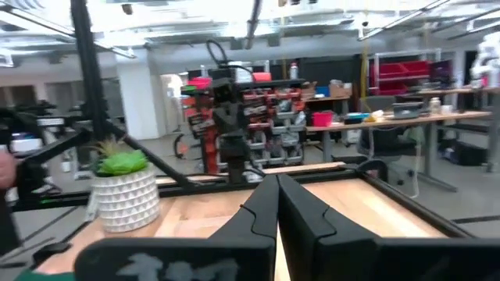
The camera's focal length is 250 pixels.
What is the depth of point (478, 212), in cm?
218.5
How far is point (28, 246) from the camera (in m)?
2.137
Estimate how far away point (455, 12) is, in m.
4.681
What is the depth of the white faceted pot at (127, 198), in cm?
56.4
